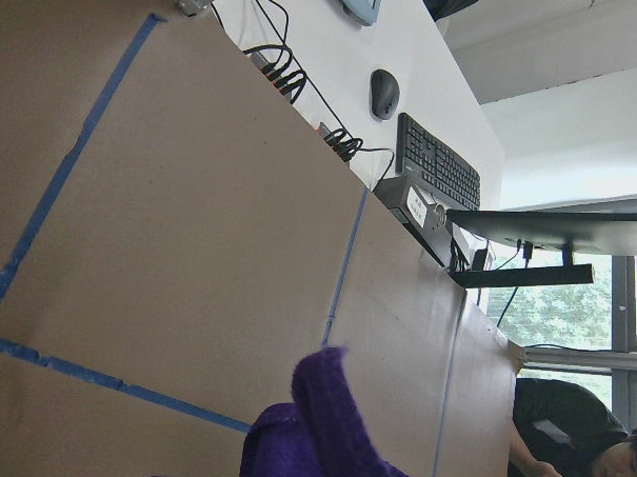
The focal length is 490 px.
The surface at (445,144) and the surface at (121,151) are 0.99 metres apart.
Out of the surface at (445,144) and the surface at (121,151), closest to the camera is the surface at (121,151).
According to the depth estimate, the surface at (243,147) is 0.58 metres from the camera.
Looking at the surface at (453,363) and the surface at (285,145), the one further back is the surface at (453,363).
